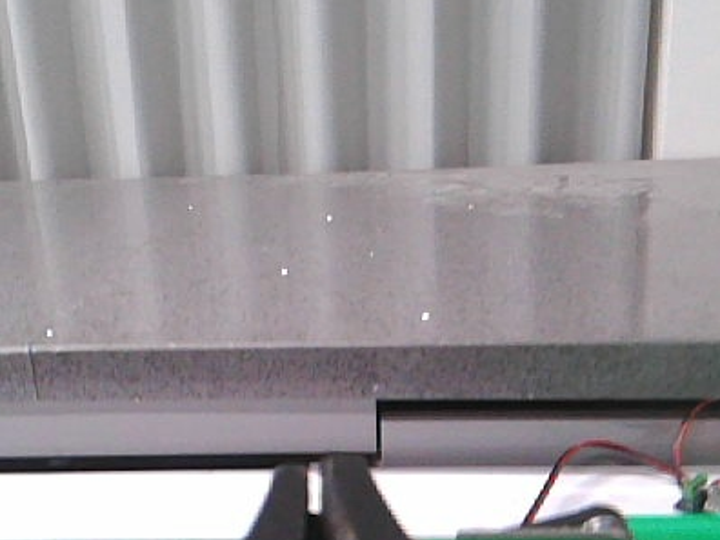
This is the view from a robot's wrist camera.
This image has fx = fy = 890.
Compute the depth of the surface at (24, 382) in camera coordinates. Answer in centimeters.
58.0 cm

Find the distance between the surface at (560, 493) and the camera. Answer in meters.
0.569 m

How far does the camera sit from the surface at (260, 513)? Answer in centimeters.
9.6 cm

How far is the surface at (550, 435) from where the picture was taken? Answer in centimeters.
59.9 cm

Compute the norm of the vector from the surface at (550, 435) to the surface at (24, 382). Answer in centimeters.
34.9 cm

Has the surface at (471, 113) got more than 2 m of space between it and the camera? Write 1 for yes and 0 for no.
0

